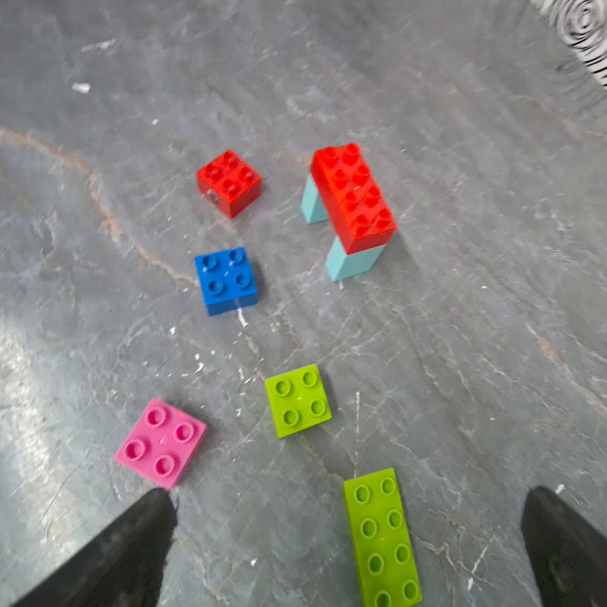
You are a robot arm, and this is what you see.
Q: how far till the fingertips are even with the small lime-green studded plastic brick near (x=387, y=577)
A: Around 48 mm forward.
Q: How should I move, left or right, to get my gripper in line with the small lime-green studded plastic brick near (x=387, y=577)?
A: Right, I think.
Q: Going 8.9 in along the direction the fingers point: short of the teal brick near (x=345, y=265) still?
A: No.
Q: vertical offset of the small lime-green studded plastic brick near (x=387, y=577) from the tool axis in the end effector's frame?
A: The gripper should go 128 mm down.
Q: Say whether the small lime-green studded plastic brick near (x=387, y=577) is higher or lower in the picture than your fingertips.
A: The small lime-green studded plastic brick near (x=387, y=577) is lower in the picture.
